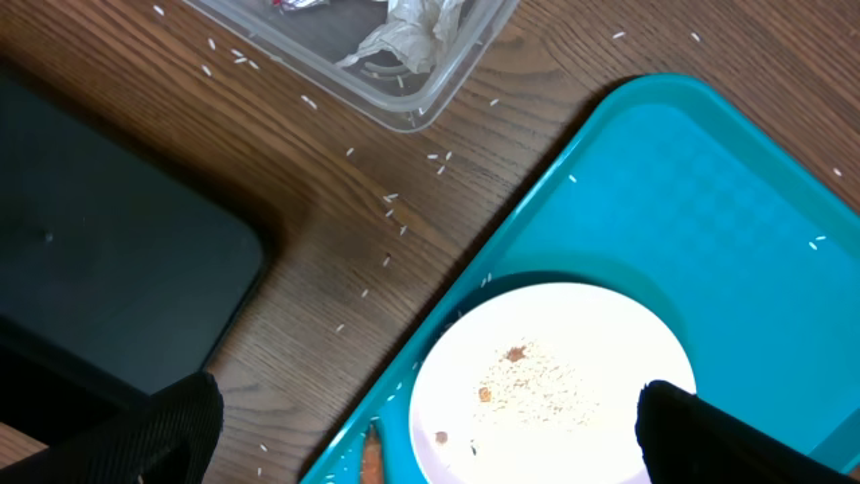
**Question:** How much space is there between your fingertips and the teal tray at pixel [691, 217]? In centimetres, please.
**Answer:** 25.2

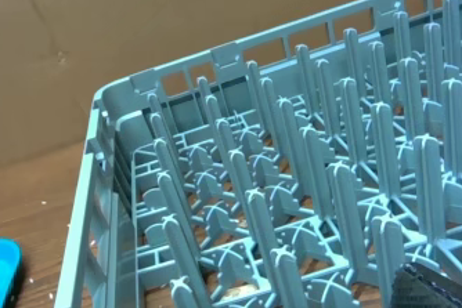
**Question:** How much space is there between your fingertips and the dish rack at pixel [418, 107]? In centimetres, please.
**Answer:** 34.8

